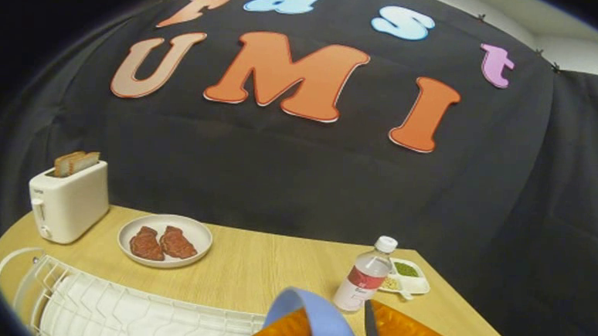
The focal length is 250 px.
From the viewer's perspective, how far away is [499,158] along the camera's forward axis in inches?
24.65

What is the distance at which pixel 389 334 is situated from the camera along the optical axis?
3.11 inches

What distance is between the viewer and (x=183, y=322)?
0.839ft

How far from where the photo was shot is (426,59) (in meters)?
0.549

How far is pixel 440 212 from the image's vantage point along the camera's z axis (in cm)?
66.1

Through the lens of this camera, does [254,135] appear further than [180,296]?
Yes

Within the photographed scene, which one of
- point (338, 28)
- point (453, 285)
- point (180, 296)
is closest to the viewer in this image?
point (180, 296)

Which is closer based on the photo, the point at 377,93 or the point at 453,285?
the point at 377,93

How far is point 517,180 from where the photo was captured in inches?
25.36

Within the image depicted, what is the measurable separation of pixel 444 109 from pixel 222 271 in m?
0.687

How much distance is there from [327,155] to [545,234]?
796 millimetres

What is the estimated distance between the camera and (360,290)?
33.3cm

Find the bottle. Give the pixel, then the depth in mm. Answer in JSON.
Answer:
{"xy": [365, 278], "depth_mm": 327}

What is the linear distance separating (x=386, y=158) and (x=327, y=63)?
0.306m

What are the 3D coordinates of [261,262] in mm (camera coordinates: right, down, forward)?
(-83, 218, 486)

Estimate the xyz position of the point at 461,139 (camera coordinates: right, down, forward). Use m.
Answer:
(0.448, -0.116, 0.609)

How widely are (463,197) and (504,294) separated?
489 millimetres

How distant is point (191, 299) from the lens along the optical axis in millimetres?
326
